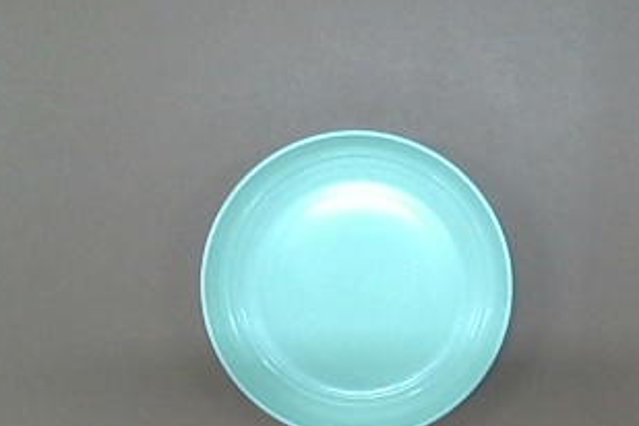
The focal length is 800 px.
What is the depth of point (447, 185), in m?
0.509
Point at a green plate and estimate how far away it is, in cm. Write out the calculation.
Pixel: (354, 269)
Edge pixels: (201, 285), (511, 285)
Span in pixels = 511 - 201 = 310 px
True span ≈ 19.7 cm
Depth = focal length * true span / span in pixels = 800 * 19.7 / 310 = 50.8 cm
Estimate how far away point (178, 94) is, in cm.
52.7
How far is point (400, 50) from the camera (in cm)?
52.0
